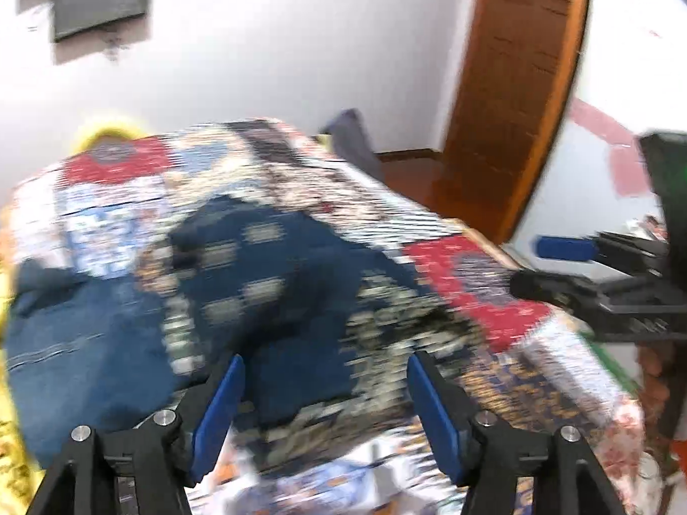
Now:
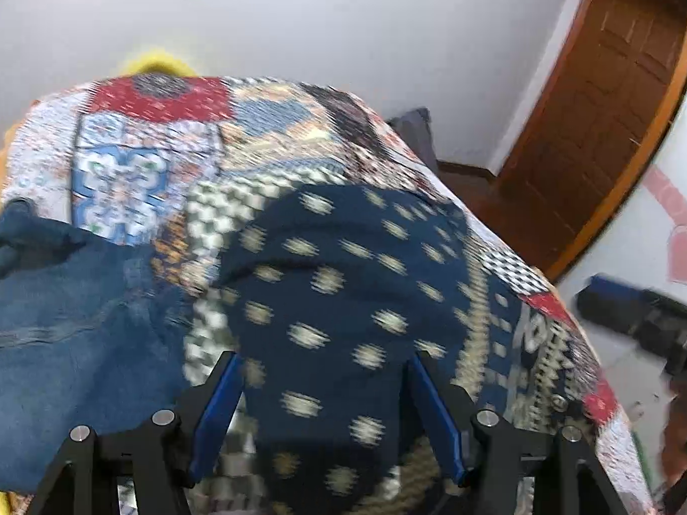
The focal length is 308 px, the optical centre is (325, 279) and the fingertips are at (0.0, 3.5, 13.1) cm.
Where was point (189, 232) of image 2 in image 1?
[156, 256]
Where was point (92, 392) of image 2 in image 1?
[105, 381]
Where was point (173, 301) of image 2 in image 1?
[152, 302]
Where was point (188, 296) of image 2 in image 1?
[161, 297]
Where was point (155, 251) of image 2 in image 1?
[136, 276]
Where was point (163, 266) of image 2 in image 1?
[142, 283]
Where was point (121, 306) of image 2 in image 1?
[118, 314]
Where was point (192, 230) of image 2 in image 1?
[158, 254]
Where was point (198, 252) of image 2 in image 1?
[164, 268]
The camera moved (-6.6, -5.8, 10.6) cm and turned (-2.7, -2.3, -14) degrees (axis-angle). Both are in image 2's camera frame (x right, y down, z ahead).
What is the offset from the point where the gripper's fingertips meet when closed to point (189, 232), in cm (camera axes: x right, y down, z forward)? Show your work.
Same point in image 1: (156, 256)
Lens distortion: too large to triangulate
Depth by eye ≈ 28.5 cm
Right of the camera ≈ -13.6 cm
Down from the camera ≈ -4.7 cm
From the fingertips = (right, down, depth) − fingertips = (-13.6, -4.7, 28.5) − (0.0, 3.5, 13.1) = (-13.6, -8.2, 15.4) cm
Between the fingers? no
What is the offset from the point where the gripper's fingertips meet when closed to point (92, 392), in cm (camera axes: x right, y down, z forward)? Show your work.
Same point in image 1: (105, 381)
Lens distortion: too large to triangulate
Depth by eye ≈ 16.8 cm
Right of the camera ≈ -17.4 cm
Down from the camera ≈ 8.4 cm
From the fingertips = (right, down, depth) − fingertips = (-17.4, 8.4, 16.8) − (0.0, 3.5, 13.1) = (-17.4, 4.9, 3.7) cm
Between the fingers? no
